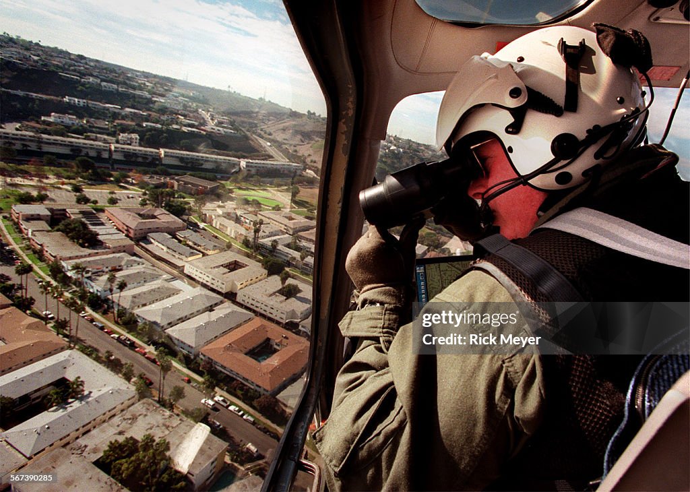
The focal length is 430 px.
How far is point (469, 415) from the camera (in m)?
0.449
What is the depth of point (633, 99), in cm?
56.4
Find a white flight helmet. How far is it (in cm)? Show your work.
Location: (546, 105)
Endpoints: (442, 100), (645, 111)
Size in pixels = √((645 − 442)² + (111 − 100)²) = 203 px
Physical size ≈ 27.5 cm
Distance = focal length × physical size ÷ size in pixels = 430 × 27.5 ÷ 203 = 58.3 cm
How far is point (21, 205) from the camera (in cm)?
60.5
